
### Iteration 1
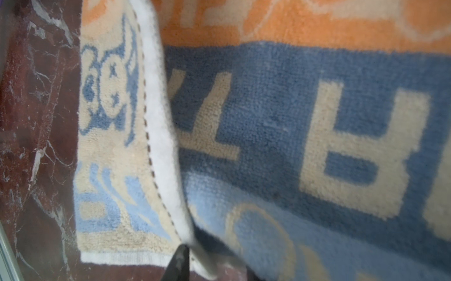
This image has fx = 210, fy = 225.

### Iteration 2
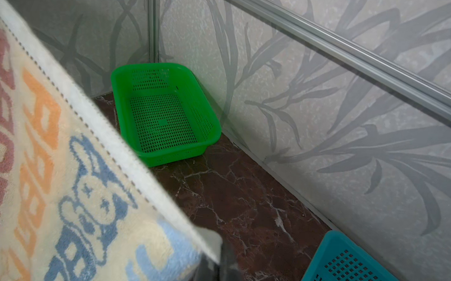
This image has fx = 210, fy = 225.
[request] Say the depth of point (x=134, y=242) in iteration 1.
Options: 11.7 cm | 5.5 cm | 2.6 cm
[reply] 11.7 cm
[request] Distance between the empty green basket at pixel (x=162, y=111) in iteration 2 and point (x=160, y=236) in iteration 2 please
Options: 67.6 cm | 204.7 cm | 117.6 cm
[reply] 67.6 cm
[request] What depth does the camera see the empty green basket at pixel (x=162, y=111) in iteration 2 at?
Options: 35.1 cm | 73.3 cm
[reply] 73.3 cm
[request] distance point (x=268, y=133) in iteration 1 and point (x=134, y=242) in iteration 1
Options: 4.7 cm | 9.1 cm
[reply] 9.1 cm
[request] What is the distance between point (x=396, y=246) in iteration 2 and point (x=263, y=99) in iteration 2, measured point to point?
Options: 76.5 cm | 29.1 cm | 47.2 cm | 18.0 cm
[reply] 47.2 cm
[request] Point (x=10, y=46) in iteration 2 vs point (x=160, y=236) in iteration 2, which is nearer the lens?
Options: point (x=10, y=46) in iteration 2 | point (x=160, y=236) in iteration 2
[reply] point (x=160, y=236) in iteration 2
